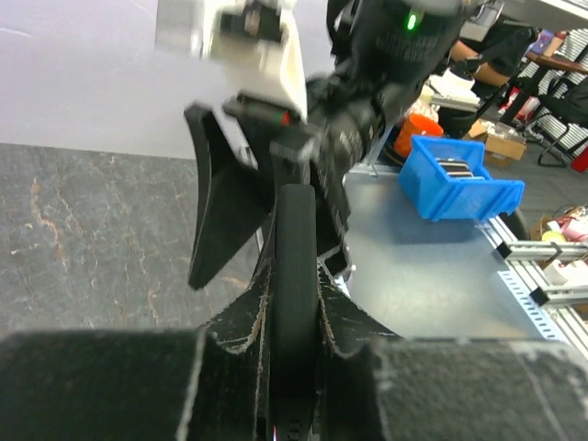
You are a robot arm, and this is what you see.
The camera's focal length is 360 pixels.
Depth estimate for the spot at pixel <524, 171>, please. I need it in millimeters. 3087 mm
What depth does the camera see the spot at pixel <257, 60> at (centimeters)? 16.1 cm
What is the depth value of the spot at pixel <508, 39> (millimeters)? 1336 mm
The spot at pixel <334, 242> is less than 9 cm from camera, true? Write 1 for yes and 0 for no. 0
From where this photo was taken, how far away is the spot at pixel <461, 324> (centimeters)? 57.7 cm
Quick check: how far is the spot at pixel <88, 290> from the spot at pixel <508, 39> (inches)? 62.0 in
